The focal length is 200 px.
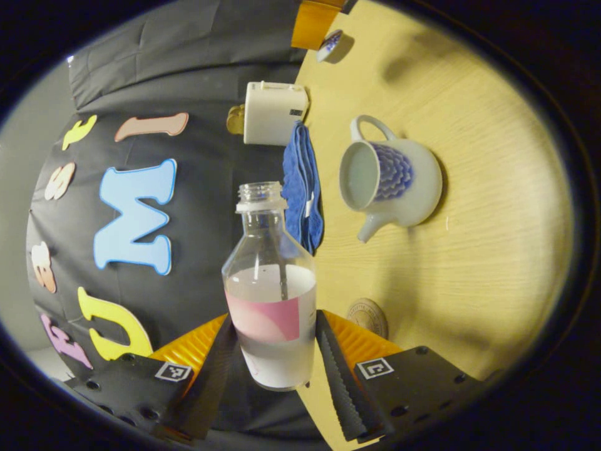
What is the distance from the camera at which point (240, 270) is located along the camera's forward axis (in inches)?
4.03

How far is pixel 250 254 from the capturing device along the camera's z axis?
106 mm

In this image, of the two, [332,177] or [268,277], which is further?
[332,177]

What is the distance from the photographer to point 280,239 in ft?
0.37

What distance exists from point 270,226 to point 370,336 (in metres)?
0.09

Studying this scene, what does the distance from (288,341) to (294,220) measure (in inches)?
15.53

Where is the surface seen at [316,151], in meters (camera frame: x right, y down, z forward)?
(0.041, -0.192, 0.435)

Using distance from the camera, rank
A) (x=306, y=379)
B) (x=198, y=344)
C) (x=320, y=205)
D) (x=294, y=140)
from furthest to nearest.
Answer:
(x=294, y=140)
(x=320, y=205)
(x=306, y=379)
(x=198, y=344)

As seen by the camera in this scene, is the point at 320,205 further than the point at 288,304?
Yes

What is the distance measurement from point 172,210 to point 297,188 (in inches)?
13.99

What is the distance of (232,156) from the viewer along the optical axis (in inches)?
21.81

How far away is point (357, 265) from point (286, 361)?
197mm

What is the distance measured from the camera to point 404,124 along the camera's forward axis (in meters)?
0.16

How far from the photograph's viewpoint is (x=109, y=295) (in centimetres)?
36.7

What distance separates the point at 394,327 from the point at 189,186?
592 mm

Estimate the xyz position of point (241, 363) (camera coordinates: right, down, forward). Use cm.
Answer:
(-16.0, 48.2, 45.4)

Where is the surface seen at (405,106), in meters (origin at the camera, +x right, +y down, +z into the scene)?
(0.116, -0.139, 0.152)

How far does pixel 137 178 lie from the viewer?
1.500 feet

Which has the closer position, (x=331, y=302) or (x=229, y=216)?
(x=331, y=302)

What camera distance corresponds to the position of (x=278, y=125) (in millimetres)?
476

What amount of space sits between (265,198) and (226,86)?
2.834 feet

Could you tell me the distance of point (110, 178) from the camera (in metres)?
0.43

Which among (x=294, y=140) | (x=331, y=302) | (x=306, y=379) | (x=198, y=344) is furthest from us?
(x=294, y=140)
